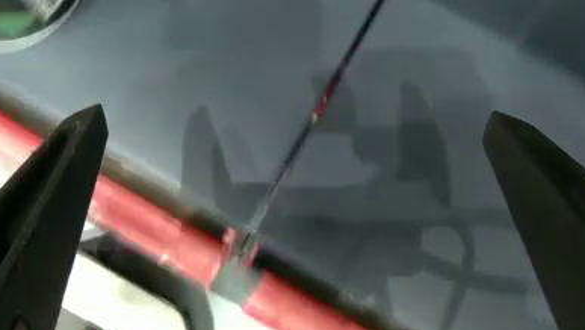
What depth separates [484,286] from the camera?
0.651 ft

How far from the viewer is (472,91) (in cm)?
21.2

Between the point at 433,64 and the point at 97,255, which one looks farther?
the point at 97,255

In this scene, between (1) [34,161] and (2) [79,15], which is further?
(2) [79,15]

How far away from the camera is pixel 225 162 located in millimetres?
195

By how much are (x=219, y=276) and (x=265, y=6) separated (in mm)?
112

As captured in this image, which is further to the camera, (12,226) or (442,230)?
(442,230)

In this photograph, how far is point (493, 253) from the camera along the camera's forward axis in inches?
7.93

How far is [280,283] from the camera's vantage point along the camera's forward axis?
19.2cm

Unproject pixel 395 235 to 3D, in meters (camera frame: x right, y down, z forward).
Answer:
(0.039, 0.027, 0.198)

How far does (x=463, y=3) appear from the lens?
0.718 ft

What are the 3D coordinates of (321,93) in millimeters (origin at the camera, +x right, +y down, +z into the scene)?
(11, -30, 205)

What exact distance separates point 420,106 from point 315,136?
4.6cm

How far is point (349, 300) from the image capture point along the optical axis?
19.2cm

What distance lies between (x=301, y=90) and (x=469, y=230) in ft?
0.283

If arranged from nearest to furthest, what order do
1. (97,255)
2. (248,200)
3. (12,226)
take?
(12,226) → (248,200) → (97,255)

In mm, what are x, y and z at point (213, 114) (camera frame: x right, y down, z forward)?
(-32, -21, 198)

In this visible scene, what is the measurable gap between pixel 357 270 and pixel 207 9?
0.398 feet

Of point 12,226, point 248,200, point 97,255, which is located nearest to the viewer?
point 12,226

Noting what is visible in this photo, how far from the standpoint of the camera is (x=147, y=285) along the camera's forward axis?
1.042 m

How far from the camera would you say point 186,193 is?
19.2 centimetres

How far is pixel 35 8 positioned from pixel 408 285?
0.173 metres
